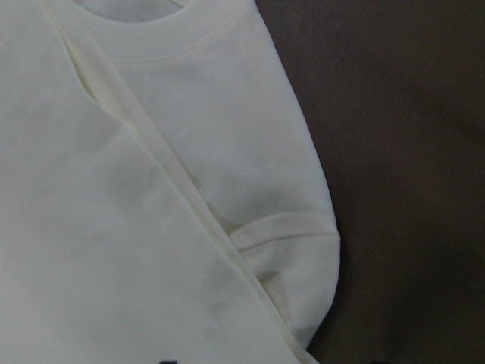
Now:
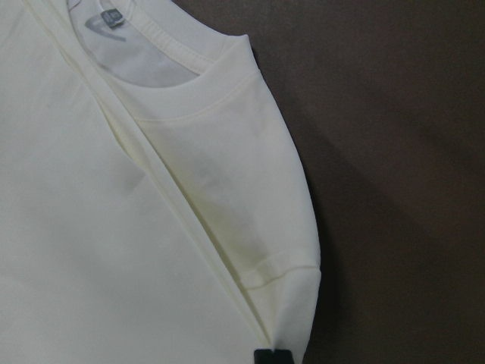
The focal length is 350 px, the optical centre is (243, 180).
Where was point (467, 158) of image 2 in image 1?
out of view
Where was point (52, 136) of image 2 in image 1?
[11, 79]
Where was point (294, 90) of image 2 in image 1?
[295, 25]
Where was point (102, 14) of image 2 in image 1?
out of view
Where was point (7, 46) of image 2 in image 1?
out of view
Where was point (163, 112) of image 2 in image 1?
[140, 51]
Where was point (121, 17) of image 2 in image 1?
out of view
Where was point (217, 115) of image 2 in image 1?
[204, 54]
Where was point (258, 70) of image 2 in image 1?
[254, 1]
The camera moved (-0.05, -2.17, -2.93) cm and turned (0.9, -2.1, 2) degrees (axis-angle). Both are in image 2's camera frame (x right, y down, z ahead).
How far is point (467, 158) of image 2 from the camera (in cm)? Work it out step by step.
Same point in image 1: out of view, so can't triangulate
Estimated depth ≈ 17.0 cm
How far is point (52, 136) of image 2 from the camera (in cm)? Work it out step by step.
Same point in image 1: (11, 79)
Lens distortion: small
Corrected for the turn = (11, 79) rotated by (-0.9, 2.1, -2) degrees = (27, 95)
Disparity in y = 95 - 136 = -41 px
Pixels from centre = 95 - 180 = -85 px
Depth = (focal length * move down - pixels from centre * move ahead) / disparity = (350 * (-2.17) - (-85) * (-2.93)) / (-41) = (-759.5 - 249.05) / (-41) = -1008.55 / (-41) = 24.6 cm
